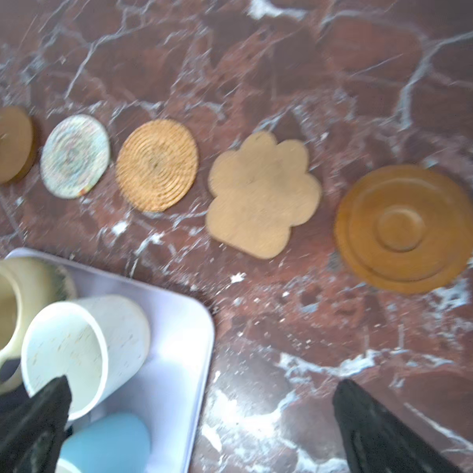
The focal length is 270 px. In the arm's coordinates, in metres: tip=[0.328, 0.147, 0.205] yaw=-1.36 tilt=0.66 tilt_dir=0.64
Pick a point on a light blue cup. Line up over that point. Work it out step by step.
Light blue cup: at (109, 447)
Spot straight below the gripper: (251, 313)
Offset right in the picture ~ -0.119 m
Offset up in the picture ~ -0.103 m
Picture right, in the arm's axes = (cos(yaw), sin(yaw)) = (cos(-1.36), sin(-1.36)) = (0.209, -0.978)
Picture up, in the arm's axes = (-sin(yaw), cos(yaw)) = (0.978, 0.209)
Move = offset right * picture right + offset up * picture up = -0.119 * (0.209, -0.978) + (-0.103) * (0.978, 0.209) = (-0.126, 0.095) m
Target = tip + move = (0.328, 0.147) + (-0.126, 0.095) = (0.202, 0.242) m
Distance to move = sqrt((-0.126)**2 + 0.095**2) = 0.158 m
Lined up before the move (within 0.02 m)? 0.158 >= 0.02, so no
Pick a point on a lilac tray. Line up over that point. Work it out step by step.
Lilac tray: at (164, 391)
Spot straight below the gripper: (251, 313)
Offset right in the picture ~ -0.096 m
Offset up in the picture ~ -0.082 m
Picture right, in the arm's axes = (cos(yaw), sin(yaw)) = (cos(-1.36), sin(-1.36)) = (0.209, -0.978)
Picture up, in the arm's axes = (-sin(yaw), cos(yaw)) = (0.978, 0.209)
Move = offset right * picture right + offset up * picture up = -0.096 * (0.209, -0.978) + (-0.082) * (0.978, 0.209) = (-0.100, 0.077) m
Target = tip + move = (0.328, 0.147) + (-0.100, 0.077) = (0.228, 0.224) m
Distance to move = sqrt((-0.100)**2 + 0.077**2) = 0.126 m
Lined up before the move (within 0.02 m)? 0.126 >= 0.02, so no
